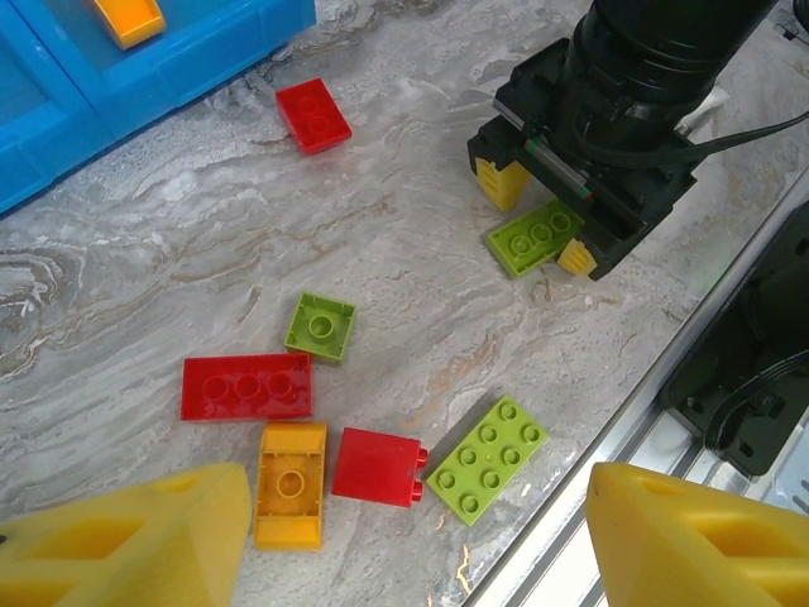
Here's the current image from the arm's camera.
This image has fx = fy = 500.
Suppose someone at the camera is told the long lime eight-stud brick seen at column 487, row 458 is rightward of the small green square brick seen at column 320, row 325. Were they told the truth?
Yes.
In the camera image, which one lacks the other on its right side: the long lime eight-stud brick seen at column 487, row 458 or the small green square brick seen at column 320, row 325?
The long lime eight-stud brick.
